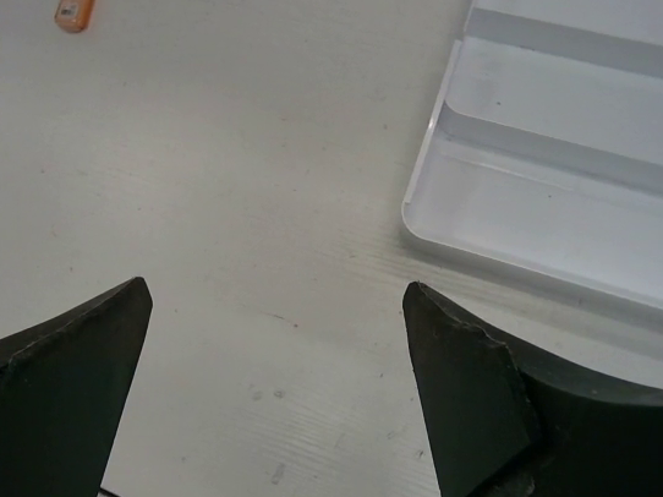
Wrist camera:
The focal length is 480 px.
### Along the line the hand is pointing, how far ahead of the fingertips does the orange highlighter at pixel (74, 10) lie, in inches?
12.8 inches.

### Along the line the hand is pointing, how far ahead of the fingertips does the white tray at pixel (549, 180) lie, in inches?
6.1 inches.

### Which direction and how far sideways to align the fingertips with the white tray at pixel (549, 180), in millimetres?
178 millimetres right.

